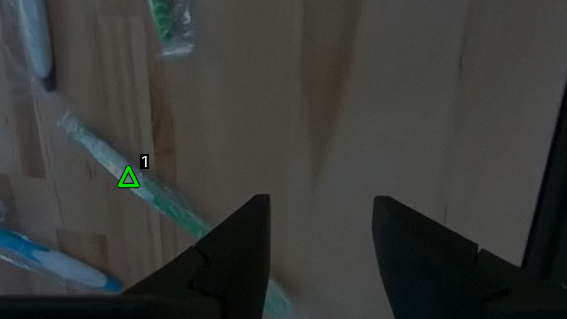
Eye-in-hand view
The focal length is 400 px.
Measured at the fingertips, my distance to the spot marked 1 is nineteen centimetres.
